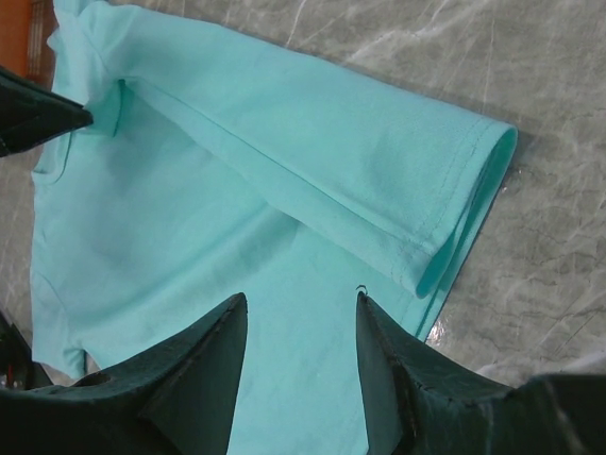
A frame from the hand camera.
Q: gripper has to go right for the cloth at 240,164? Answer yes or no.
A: No
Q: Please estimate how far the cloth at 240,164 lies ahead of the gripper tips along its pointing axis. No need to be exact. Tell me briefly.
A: Around 16 cm to go.
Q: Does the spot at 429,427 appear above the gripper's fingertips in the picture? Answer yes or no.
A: No.
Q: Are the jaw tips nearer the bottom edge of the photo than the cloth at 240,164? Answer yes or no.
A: Yes.
